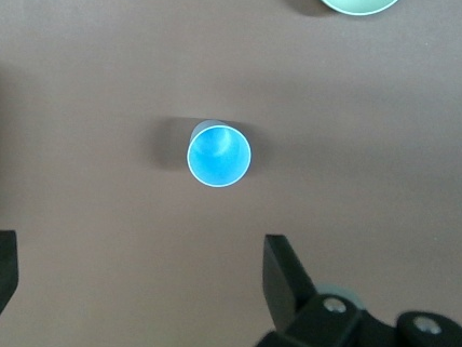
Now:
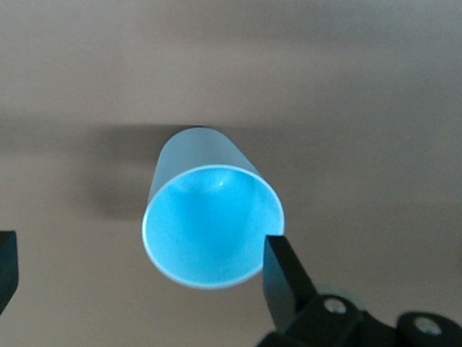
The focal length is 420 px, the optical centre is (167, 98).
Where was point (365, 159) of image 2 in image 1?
[298, 143]
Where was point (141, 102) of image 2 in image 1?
[183, 106]
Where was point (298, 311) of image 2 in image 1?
on the gripper
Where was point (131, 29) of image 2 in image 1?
[180, 69]
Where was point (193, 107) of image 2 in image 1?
[209, 110]
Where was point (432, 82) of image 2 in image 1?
[330, 103]
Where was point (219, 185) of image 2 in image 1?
[221, 153]
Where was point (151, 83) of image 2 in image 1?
[188, 97]
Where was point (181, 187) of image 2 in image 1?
[201, 153]
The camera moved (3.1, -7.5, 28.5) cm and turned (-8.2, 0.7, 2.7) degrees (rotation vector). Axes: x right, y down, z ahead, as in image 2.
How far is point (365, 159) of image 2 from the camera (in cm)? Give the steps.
Match in image 1: (298, 143)
Lens distortion: small
Corrected for the turn = (298, 143) rotated by (8.2, -0.7, -2.7) degrees = (292, 77)
Parallax in y = 77 - 159 = -82 px
Pixels from centre = 77 - 98 = -21 px
Depth = (focal length · move down - pixels from centre · move ahead) / parallax = (420 · (-7.5) - (-21) · 28.5) / (-82) = (-3150 - (-598.5)) / (-82) = -2551.5 / (-82) = 31.1 cm
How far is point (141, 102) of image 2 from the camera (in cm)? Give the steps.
Match in image 1: (183, 106)
Lens distortion: small
Corrected for the turn = (183, 106) rotated by (8.2, -0.7, -2.7) degrees = (177, 45)
Parallax in y = 45 - 102 = -57 px
Pixels from centre = 45 - 98 = -53 px
Depth = (focal length · move down - pixels from centre · move ahead) / parallax = (420 · (-7.5) - (-53) · 28.5) / (-57) = (-3150 - (-1510.5)) / (-57) = -1639.5 / (-57) = 28.8 cm
